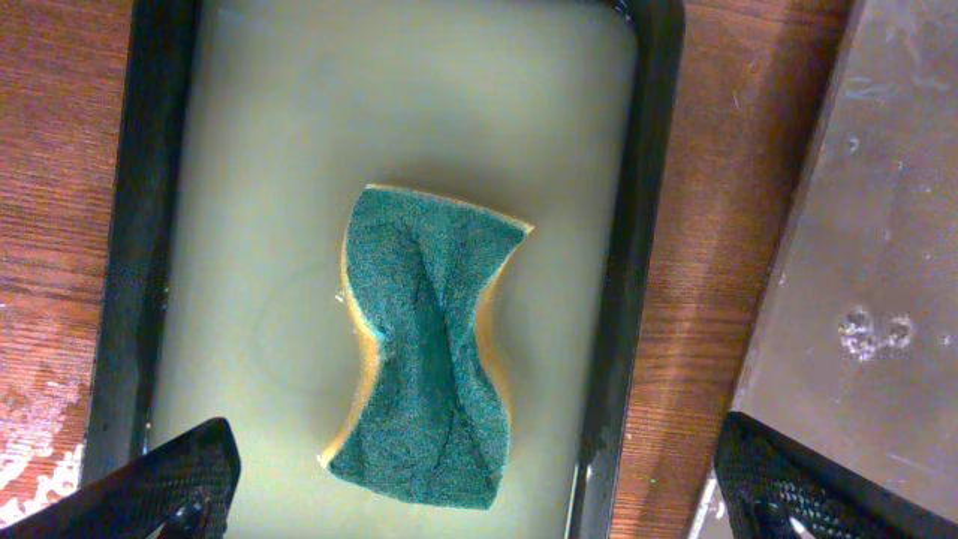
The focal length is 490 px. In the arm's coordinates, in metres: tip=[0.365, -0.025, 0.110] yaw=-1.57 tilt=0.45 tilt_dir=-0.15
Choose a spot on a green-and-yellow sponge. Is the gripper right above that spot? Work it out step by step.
Green-and-yellow sponge: at (427, 345)
Going straight down, the gripper lands at: (459, 360)
Error right in the image ≈ -0.012 m
Error up in the image ≈ 0.006 m
Image right, in the arm's axes = (cos(yaw), sin(yaw)) = (cos(-1.57), sin(-1.57)) = (0.001, -1.000)
Image up, in the arm's axes = (-sin(yaw), cos(yaw)) = (1.000, 0.001)
Move = error right × image right + error up × image up = -0.012 × (0.001, -1.000) + 0.006 × (1.000, 0.001) = (0.006, 0.012) m
New position = tip + move = (0.365, -0.025) + (0.006, 0.012) = (0.371, -0.013) m
Length of the move = √(0.006² + 0.012²) = 0.013 m
Lined up (within 0.02 m)? 0.013 < 0.02, so yes
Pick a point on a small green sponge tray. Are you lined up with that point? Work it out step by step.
Small green sponge tray: at (240, 178)
Going straight down, the gripper lands at: (459, 360)
Error right in the image ≈ -0.090 m
Error up in the image ≈ 0.069 m
Image right, in the arm's axes = (cos(yaw), sin(yaw)) = (cos(-1.57), sin(-1.57)) = (0.001, -1.000)
Image up, in the arm's axes = (-sin(yaw), cos(yaw)) = (1.000, 0.001)
Move = error right × image right + error up × image up = -0.090 × (0.001, -1.000) + 0.069 × (1.000, 0.001) = (0.069, 0.090) m
New position = tip + move = (0.365, -0.025) + (0.069, 0.090) = (0.434, 0.065) m
Length of the move = √(0.069² + 0.090²) = 0.113 m
Lined up (within 0.02 m)? 0.113 ≥ 0.02, so no
